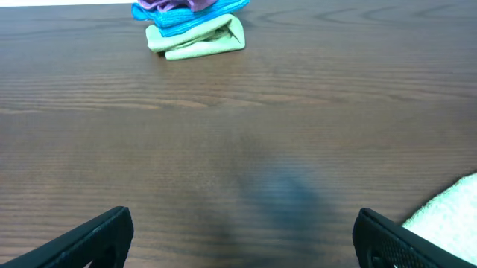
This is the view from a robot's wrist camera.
Break down the path from the hand to the green terry cloth @ column 216, row 37 into its three gripper-frame parts. A rough figure will do. Left: 2 inches, then up: 2 inches, then forward: 14 inches
